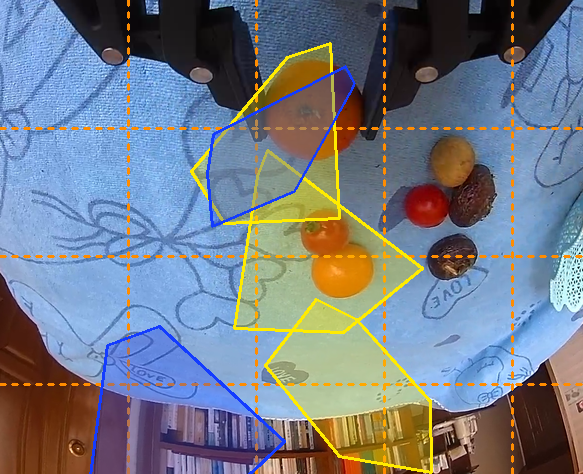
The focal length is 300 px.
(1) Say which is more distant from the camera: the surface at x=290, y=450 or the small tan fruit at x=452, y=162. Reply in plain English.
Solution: It would be the surface at x=290, y=450.
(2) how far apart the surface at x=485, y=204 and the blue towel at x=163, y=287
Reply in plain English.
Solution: Close to 24.3 centimetres.
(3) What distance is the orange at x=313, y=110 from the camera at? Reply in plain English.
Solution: About 9.7 centimetres.
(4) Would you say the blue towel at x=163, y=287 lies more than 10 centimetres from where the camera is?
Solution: yes
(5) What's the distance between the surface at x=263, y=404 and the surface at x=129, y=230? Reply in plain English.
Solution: Straight line: 37.0 centimetres.
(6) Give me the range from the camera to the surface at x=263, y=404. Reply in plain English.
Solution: Estimated at 43.2 centimetres.
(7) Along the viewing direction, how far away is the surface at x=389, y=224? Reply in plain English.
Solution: Estimated at 19.6 centimetres.
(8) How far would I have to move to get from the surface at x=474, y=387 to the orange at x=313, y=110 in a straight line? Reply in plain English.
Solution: Close to 50.8 centimetres.
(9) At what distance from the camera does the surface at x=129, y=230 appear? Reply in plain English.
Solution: 19.0 centimetres.
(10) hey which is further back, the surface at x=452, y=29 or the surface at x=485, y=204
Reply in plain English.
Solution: It would be the surface at x=485, y=204.
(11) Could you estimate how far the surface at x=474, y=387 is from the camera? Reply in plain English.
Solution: About 38.9 centimetres.
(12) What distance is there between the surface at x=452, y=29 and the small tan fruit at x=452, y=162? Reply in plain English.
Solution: I'd say 9.9 centimetres.
